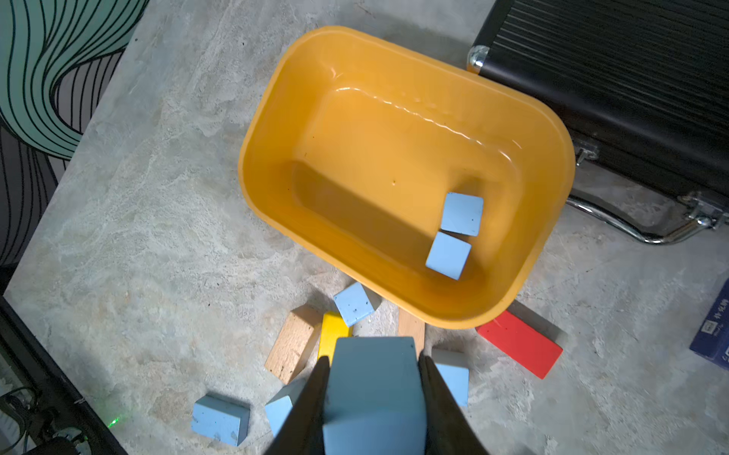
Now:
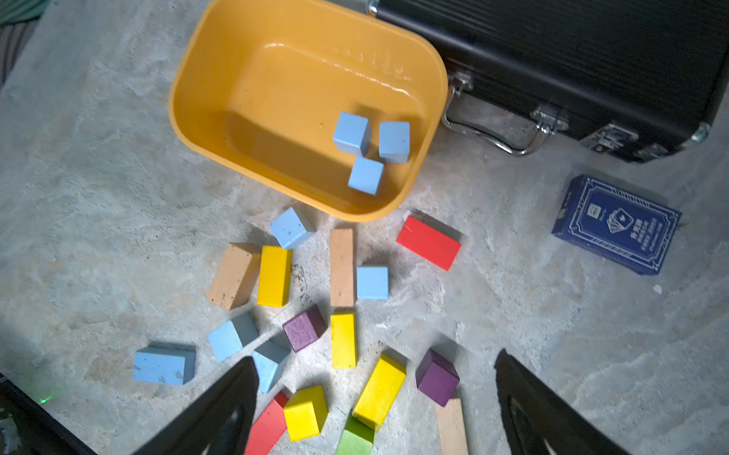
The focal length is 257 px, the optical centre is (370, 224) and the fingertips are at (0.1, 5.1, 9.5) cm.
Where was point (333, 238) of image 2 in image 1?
[402, 316]
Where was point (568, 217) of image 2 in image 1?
[723, 338]
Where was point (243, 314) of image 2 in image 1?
[299, 381]
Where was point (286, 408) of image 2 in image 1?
out of view
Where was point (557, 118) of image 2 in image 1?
[723, 209]
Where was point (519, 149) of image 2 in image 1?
[652, 236]
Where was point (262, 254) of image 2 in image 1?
[322, 325]
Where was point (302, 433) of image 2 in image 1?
out of view
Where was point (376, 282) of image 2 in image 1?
[457, 385]
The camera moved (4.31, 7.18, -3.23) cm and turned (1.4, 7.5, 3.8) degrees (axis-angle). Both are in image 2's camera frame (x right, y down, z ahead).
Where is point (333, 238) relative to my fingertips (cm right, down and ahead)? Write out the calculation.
Same point in image 1: (402, 316)
Lens distortion: small
Corrected for the turn = (402, 316) rotated by (-1.4, -7.5, -3.8) degrees = (375, 321)
Shift in y = 321 − 238 = 83 px
Pixels from centre = 321 − 224 = 97 px
Depth = (focal length × move down − pixels from centre × move ahead) / shift = (257 × 7.18 − 97 × (-3.23)) / 83 = (1845.26 − (-313.31)) / 83 = 2158.57 / 83 = 26.0 cm
Right of the camera = (x − centre x) × depth / focal length = (333 − 370) × 26.0 / 257 = -3.7 cm
Down from the camera = (y − centre y) × depth / focal length = (238 − 224) × 26.0 / 257 = 1.4 cm
From the fingertips = (right, down, depth) − fingertips = (-3.7, 1.4, 26.0) − (0.1, 5.1, 9.5) = (-3.8, -3.7, 16.5) cm
If I closed now, would that point be between the fingertips? no
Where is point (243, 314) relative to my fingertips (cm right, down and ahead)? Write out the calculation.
Same point in image 1: (299, 381)
Lens distortion: small
Corrected for the turn = (299, 381) rotated by (-1.4, -7.5, -3.8) degrees = (271, 403)
Shift in y = 403 − 314 = 89 px
Pixels from centre = 403 − 224 = 179 px
Depth = (focal length × move down − pixels from centre × move ahead) / shift = (257 × 7.18 − 179 × (-3.23)) / 89 = (1845.26 − (-578.17)) / 89 = 2423.43 / 89 = 27.2 cm
Right of the camera ≈ -13.6 cm
Down from the camera ≈ 9.0 cm
From the fingertips = (right, down, depth) − fingertips = (-13.6, 9.0, 27.2) − (0.1, 5.1, 9.5) = (-13.7, 3.9, 17.7) cm
If I closed now, would that point be between the fingertips? no
